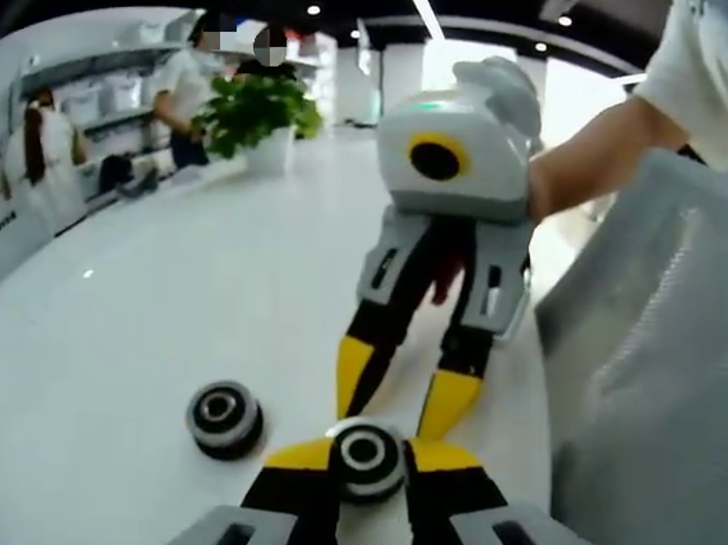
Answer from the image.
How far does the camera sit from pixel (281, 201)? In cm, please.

51.2cm

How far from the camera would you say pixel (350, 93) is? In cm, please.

451.2cm

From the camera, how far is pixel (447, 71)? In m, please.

4.087m

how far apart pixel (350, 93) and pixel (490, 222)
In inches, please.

212.4in

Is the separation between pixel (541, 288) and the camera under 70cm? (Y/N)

Y

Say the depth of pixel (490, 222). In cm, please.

14.5cm

